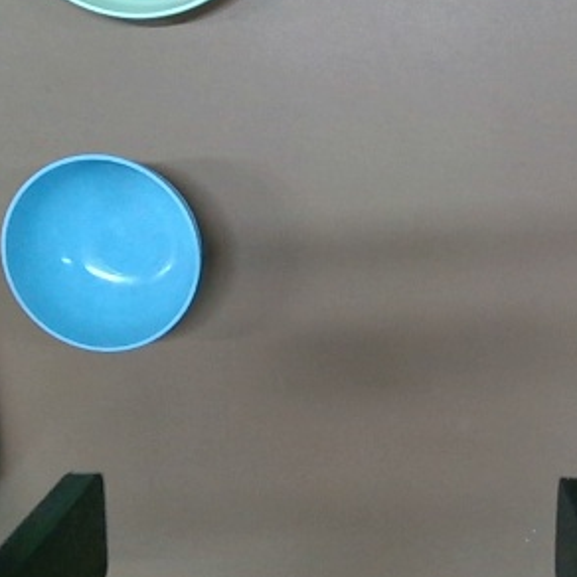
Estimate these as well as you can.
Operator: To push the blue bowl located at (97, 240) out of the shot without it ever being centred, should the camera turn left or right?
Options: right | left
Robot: right
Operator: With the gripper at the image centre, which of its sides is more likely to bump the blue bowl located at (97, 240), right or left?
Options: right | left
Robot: left
